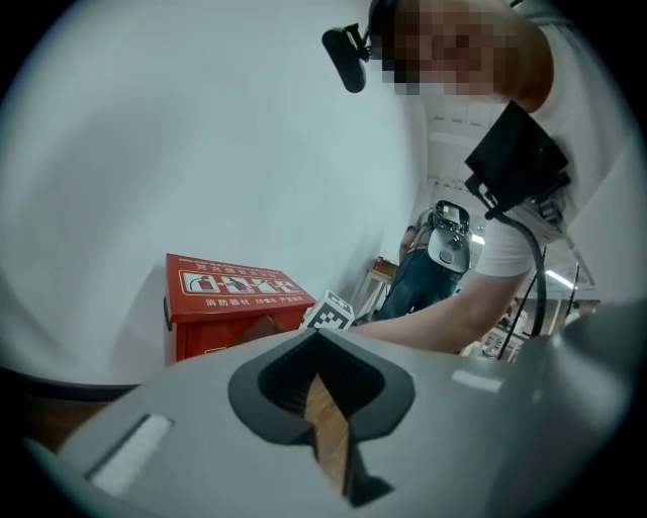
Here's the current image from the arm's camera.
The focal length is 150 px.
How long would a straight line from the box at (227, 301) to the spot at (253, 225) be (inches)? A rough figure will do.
9 inches

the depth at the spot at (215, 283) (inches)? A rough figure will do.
9 inches

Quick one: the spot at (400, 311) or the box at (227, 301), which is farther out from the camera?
the spot at (400, 311)

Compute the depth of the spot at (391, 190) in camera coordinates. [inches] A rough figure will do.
44 inches

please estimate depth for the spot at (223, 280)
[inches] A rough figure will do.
10 inches

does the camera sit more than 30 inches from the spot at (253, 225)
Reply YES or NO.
NO

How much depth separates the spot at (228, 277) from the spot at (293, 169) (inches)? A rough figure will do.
5 inches

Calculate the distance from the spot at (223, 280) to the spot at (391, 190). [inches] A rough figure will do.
51 inches

